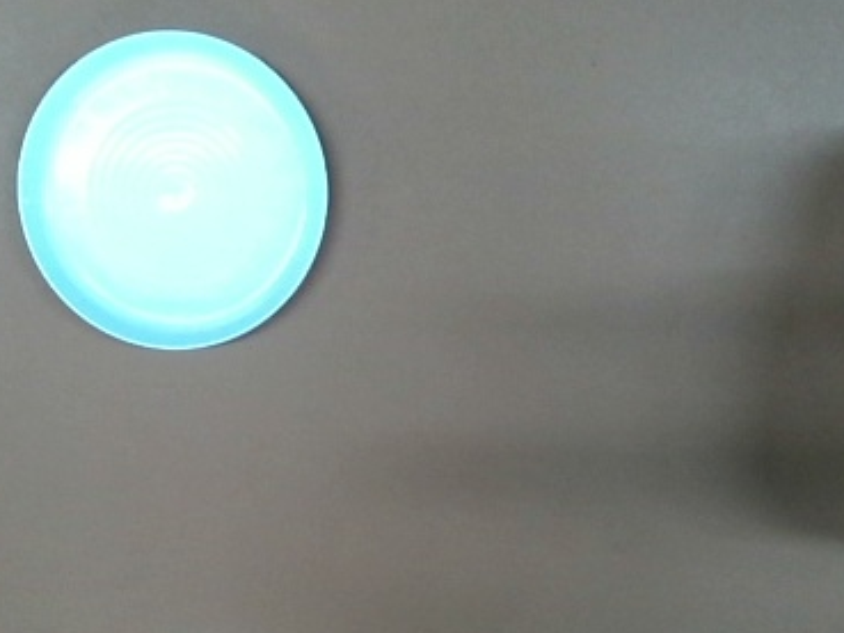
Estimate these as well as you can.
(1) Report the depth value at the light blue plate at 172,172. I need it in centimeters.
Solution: about 53.9 centimeters
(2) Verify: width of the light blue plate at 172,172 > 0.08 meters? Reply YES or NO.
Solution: YES
